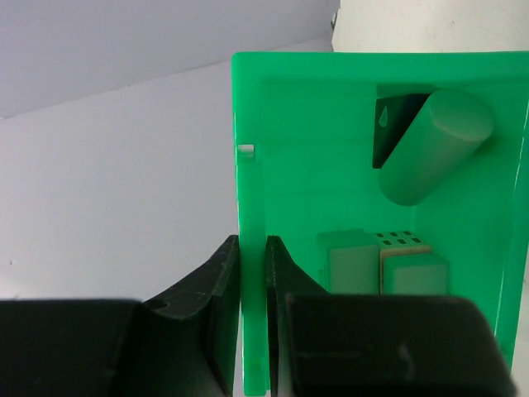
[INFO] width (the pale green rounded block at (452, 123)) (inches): 1.1
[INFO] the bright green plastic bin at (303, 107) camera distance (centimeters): 18.1
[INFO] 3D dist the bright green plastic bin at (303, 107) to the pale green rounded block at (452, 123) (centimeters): 7.7
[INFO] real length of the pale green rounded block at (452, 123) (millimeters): 64
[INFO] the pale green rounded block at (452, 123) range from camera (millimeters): 135
